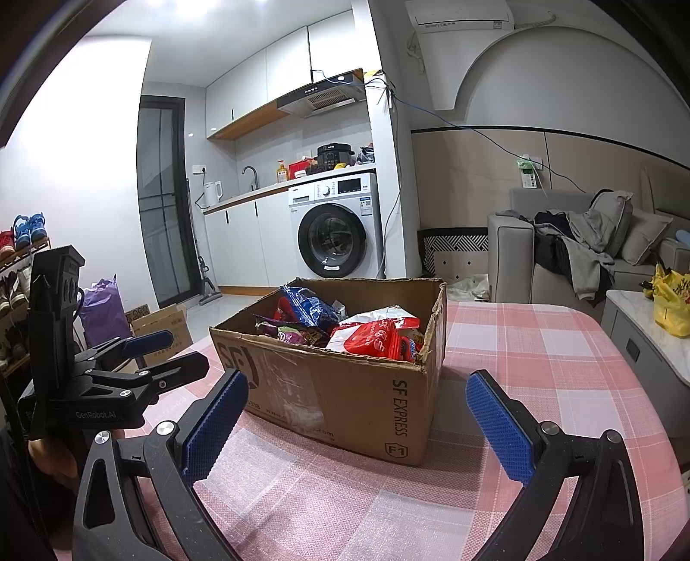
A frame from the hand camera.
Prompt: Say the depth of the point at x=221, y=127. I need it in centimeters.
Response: 216.6 cm

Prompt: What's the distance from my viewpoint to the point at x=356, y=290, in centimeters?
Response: 34.9 cm

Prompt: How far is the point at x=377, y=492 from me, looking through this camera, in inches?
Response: 6.8 in

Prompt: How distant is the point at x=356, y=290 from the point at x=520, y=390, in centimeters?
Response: 24.6 cm

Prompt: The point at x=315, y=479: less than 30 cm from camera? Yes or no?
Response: yes

